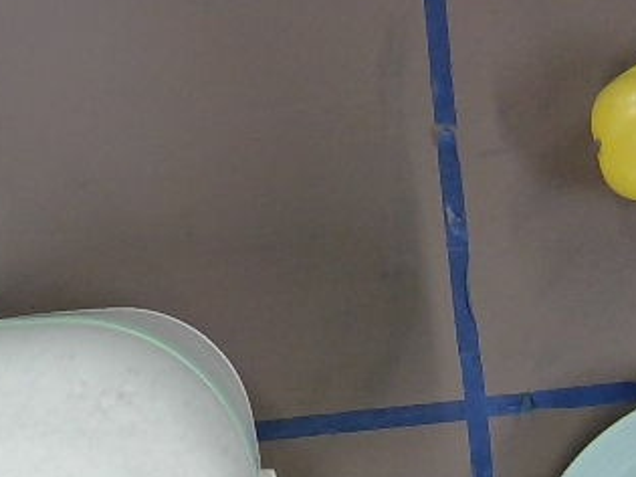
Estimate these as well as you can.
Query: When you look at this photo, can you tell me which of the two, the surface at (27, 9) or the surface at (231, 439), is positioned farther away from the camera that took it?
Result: the surface at (27, 9)
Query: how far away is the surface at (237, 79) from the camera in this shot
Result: approximately 17.8 inches
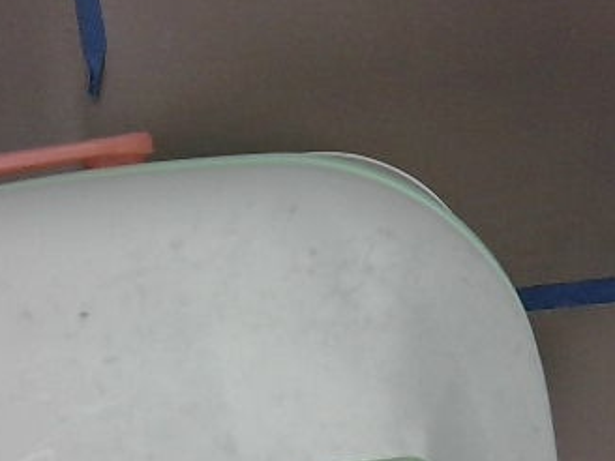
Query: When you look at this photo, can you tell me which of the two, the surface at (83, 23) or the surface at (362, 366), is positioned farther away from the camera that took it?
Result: the surface at (83, 23)
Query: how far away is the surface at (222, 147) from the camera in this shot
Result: approximately 13.8 inches
